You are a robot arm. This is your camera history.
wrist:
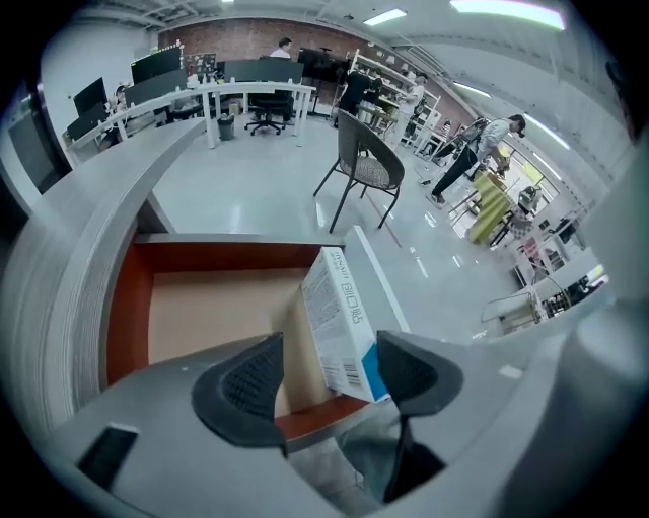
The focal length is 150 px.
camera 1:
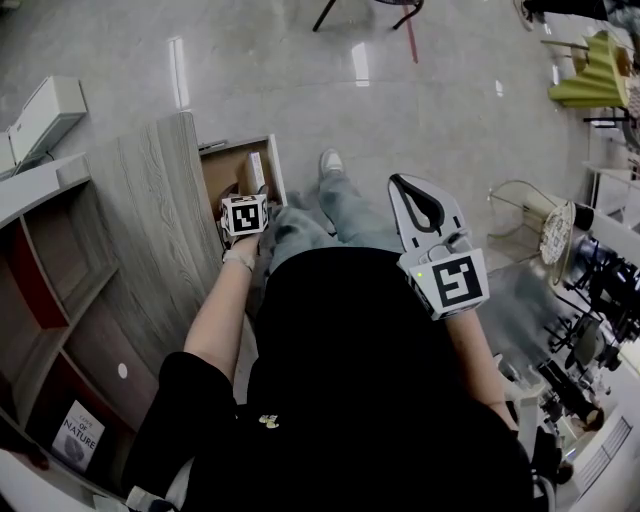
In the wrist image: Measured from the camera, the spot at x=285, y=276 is 21 centimeters away.
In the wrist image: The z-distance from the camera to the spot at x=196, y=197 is 96 centimeters.
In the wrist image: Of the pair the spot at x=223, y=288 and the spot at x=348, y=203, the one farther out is the spot at x=348, y=203.
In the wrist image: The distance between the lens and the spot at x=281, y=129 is 210 centimeters.
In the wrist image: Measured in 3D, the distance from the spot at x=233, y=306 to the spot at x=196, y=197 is 136 centimeters.
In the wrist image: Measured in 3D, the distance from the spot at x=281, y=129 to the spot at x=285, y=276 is 300 centimeters.
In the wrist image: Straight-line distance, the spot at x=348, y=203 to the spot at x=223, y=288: 129 centimeters.
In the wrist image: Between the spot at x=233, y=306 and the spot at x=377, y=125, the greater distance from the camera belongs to the spot at x=377, y=125.
